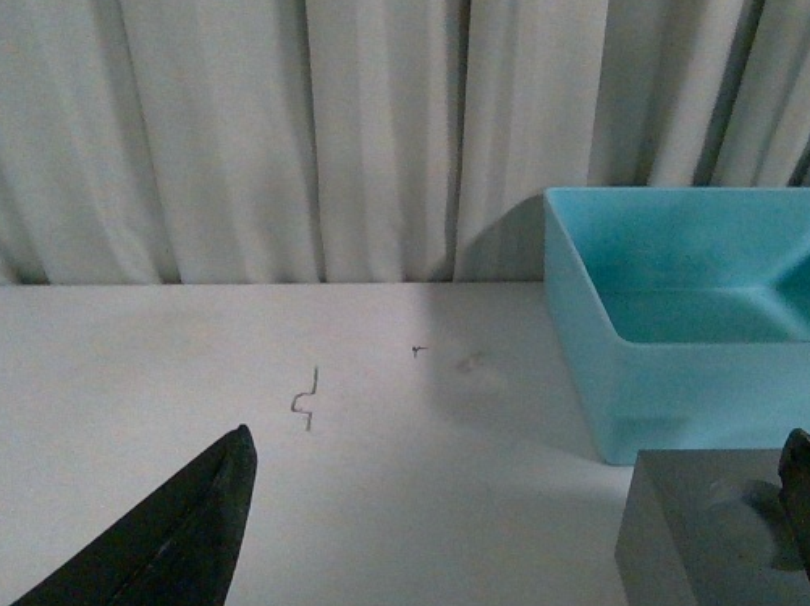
how far forward must the claw go to be level with the recessed cube @ x=723, y=564
No need to be exact. Looking down the gripper's axis, the fingertips are behind the recessed cube @ x=723, y=564 by 94 millimeters.
sideways move needed to align with the recessed cube @ x=723, y=564? No need to be exact. In the left-right direction, the recessed cube @ x=723, y=564 is displaced from the claw by 104 millimeters to the right.
From the camera's perspective on the wrist, up or down to point at the recessed cube @ x=723, y=564? In the wrist camera image, pointing straight at the recessed cube @ x=723, y=564 requires the gripper to move down.
